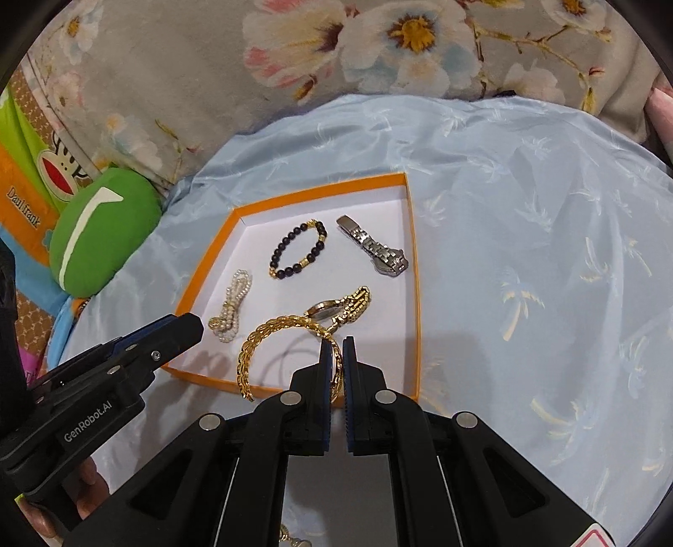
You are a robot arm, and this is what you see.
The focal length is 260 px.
**Tell me how far into the scene the gold watch near [341, 308] sits, measured from the camera. [cm] Return JSON.**
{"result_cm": 18.6}

**Point [152, 206] or point [366, 504], which one's closer? Return JSON.**
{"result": "point [366, 504]"}

**please estimate depth for point [126, 300]
[cm] Return JSON.**
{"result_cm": 31.8}

**Camera distance of point [422, 361] in cm? Return JSON.**
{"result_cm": 15.1}

